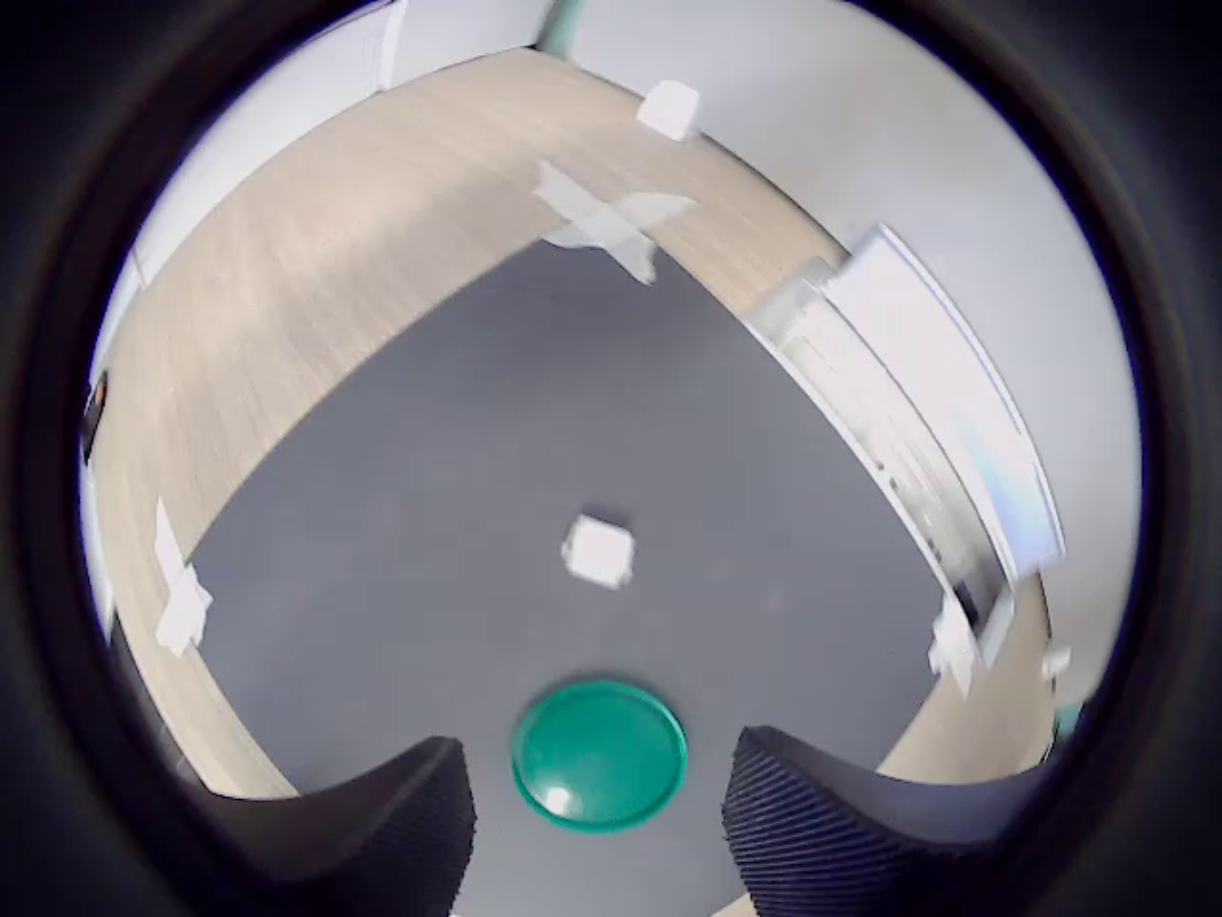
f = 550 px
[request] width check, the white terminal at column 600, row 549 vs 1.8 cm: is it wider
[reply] yes
